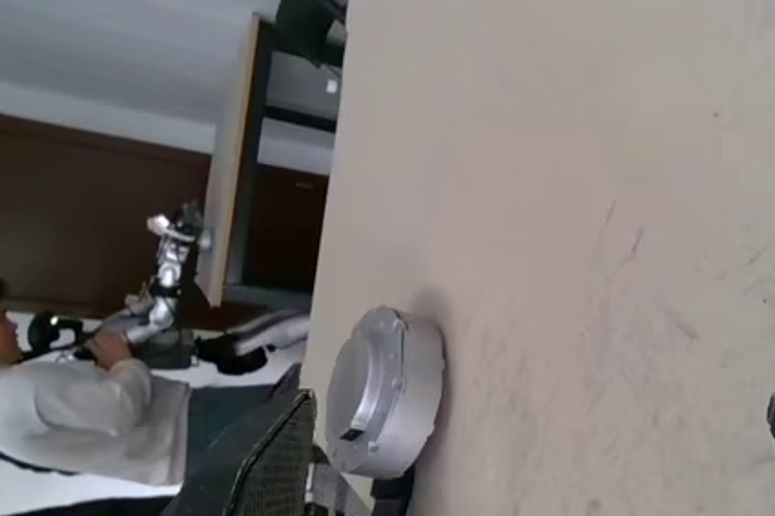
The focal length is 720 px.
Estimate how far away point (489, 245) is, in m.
0.33
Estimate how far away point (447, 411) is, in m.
0.35
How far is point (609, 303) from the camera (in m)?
0.23
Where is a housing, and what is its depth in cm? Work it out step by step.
Pixel: (374, 391)
Endpoints: (362, 477), (406, 314)
Size in the image = sqrt((406 - 362)^2 + (477 - 314)^2) = 169 px
Actual size: about 8.8 cm
Depth = focal length * actual size / size in the image = 720 * 8.8 / 169 = 37.5 cm
